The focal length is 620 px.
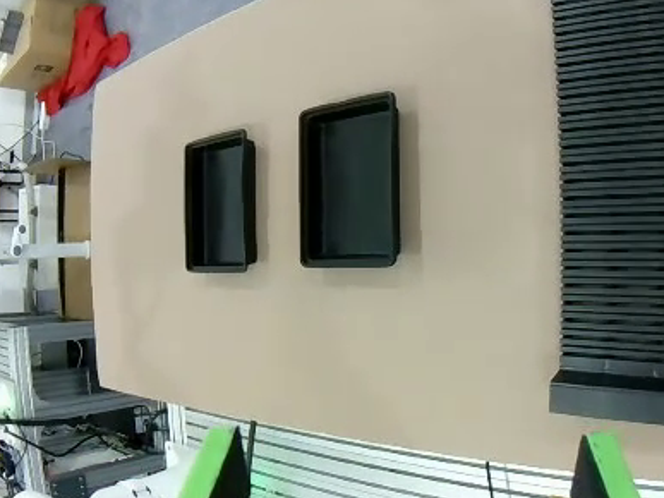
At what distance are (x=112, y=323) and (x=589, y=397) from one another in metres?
0.879

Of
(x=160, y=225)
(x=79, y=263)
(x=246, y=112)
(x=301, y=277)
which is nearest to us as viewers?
(x=301, y=277)

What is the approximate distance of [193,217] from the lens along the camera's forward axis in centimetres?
89.0

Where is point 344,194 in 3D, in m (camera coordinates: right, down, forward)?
(0.014, -0.064, 0.729)

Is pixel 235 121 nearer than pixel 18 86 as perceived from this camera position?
Yes

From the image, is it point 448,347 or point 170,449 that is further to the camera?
point 170,449

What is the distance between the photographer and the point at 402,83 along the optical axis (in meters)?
0.675

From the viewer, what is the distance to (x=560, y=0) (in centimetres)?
52.7

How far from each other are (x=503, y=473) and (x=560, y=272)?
313 mm

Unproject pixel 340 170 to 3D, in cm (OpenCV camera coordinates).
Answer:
(0.9, -9.3, 73.2)

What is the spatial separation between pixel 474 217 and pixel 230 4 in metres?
1.921

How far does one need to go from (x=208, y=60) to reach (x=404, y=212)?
17.26 inches

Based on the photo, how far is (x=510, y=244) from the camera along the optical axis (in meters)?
0.588

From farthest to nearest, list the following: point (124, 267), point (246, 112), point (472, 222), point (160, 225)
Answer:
1. point (124, 267)
2. point (160, 225)
3. point (246, 112)
4. point (472, 222)

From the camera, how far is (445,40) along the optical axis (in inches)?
25.12

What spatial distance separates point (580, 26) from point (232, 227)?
537mm

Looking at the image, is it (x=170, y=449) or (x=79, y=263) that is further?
(x=79, y=263)

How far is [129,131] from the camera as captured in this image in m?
1.057

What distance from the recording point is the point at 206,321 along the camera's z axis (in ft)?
2.967

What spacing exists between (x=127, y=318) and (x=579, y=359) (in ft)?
2.631

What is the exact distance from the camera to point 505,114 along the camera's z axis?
591 mm

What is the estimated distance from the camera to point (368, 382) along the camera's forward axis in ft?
2.312

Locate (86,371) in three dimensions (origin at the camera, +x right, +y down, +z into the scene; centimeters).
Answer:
(-111.3, 53.7, 258.0)
